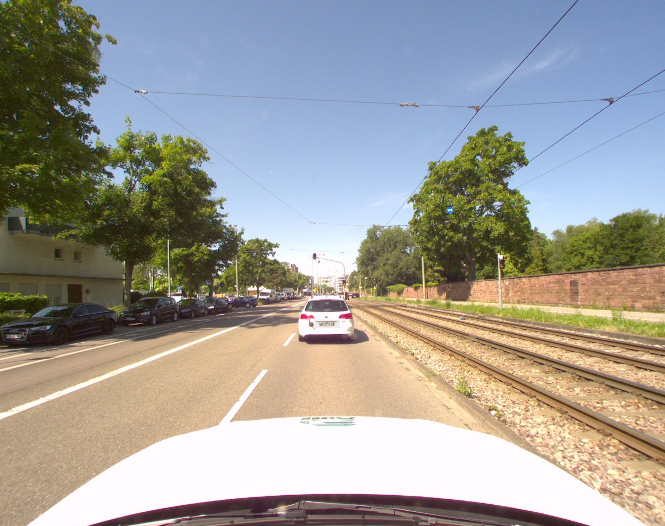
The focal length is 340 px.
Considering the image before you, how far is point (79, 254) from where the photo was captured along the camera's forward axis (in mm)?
27091

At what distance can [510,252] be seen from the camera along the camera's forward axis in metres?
34.6

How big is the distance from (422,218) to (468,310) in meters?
15.0

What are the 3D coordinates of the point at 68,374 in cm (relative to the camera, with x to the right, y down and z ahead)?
(-525, 218, 642)

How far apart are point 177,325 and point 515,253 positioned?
109ft

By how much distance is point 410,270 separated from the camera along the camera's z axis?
261 feet

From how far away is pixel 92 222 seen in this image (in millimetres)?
19946

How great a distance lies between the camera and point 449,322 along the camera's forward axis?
15799 mm

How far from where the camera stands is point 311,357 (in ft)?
25.3

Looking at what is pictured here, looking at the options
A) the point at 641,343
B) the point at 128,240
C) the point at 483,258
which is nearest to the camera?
the point at 641,343

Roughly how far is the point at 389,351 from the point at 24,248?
26.8 meters

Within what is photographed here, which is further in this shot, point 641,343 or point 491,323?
point 491,323

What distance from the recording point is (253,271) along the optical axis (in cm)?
5276

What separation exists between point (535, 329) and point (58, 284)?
30.7m

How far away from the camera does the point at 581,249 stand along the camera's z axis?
7816 centimetres

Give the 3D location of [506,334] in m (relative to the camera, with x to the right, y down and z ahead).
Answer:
(5.90, 2.42, 11.52)

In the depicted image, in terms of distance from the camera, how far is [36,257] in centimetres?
2337

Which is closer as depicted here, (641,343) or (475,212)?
(641,343)

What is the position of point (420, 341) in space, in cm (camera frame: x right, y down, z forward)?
(269, 240, 1031)

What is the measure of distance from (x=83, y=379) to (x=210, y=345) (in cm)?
421

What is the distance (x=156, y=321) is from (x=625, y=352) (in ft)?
67.2

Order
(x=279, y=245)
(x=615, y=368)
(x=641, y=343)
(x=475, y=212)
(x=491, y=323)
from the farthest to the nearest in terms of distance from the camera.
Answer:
(x=279, y=245)
(x=475, y=212)
(x=491, y=323)
(x=641, y=343)
(x=615, y=368)

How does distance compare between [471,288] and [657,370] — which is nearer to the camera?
[657,370]
